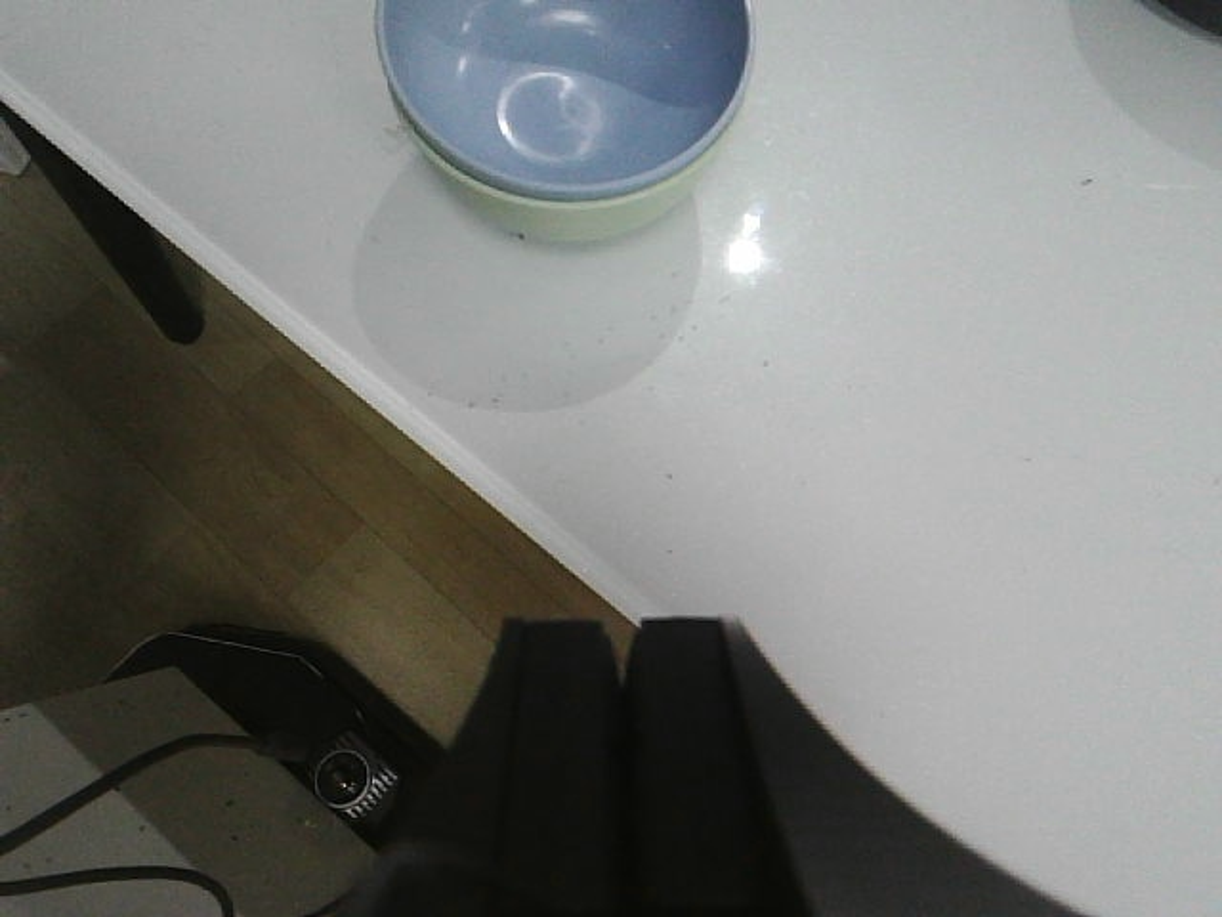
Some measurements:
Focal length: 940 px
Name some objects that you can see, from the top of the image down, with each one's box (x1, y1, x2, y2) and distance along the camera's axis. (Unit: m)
blue bowl: [376, 0, 752, 201]; 0.392 m
light green bowl: [405, 118, 724, 243]; 0.340 m
black object: [111, 625, 443, 846]; 0.980 m

